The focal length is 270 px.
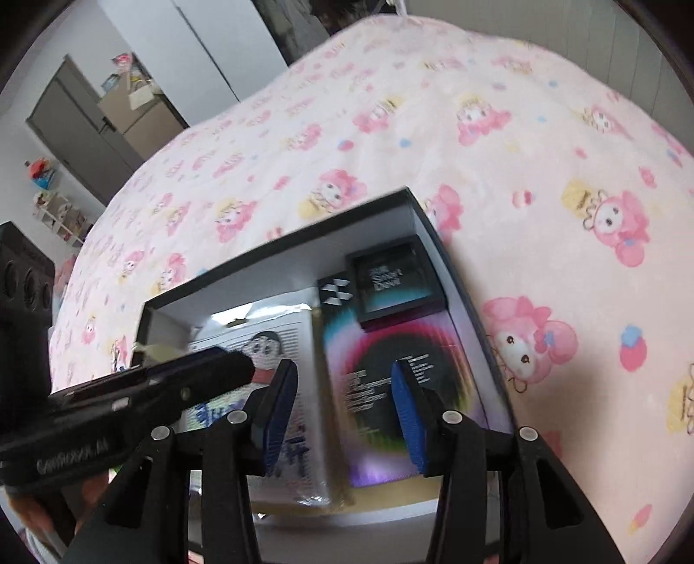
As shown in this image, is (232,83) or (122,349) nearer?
(122,349)

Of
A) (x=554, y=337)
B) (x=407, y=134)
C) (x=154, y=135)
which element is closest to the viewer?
(x=554, y=337)

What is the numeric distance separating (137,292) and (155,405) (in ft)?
1.580

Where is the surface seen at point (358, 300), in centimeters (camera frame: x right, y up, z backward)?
(1.2, -0.3, -21.3)

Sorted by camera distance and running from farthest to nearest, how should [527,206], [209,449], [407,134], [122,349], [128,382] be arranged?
[122,349], [407,134], [527,206], [128,382], [209,449]

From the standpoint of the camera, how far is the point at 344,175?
0.346 meters

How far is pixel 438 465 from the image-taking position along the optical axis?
0.063 m

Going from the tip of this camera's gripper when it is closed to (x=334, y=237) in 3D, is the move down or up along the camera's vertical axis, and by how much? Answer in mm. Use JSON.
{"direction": "up", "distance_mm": 84}

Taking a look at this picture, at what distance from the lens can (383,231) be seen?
0.216m

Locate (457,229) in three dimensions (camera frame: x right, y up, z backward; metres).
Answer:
(0.111, 0.065, -0.238)

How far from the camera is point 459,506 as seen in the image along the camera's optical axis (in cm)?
4.3

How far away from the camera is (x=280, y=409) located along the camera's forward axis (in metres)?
0.089

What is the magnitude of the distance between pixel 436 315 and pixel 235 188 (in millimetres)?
422

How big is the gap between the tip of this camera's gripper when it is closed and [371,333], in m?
0.083

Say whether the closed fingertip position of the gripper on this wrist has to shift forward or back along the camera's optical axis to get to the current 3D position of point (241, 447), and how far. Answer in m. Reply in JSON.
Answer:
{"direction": "back", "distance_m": 0.061}

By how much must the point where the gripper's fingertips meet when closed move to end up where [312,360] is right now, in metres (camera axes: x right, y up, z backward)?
(-0.026, -0.016, -0.086)

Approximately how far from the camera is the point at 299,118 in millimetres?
501

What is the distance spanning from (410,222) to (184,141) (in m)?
1.015

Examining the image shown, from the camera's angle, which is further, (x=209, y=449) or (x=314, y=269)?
(x=314, y=269)

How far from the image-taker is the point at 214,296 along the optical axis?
0.809ft

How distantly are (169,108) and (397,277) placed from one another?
2012mm

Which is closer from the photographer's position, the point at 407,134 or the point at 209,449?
the point at 209,449

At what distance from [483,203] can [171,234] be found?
54.0 cm

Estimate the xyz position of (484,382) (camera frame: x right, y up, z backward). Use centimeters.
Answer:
(8.5, -5.2, -13.9)

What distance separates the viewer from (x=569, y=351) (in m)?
0.137

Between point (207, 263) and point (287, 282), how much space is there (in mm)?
198

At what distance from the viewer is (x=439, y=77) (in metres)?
0.317
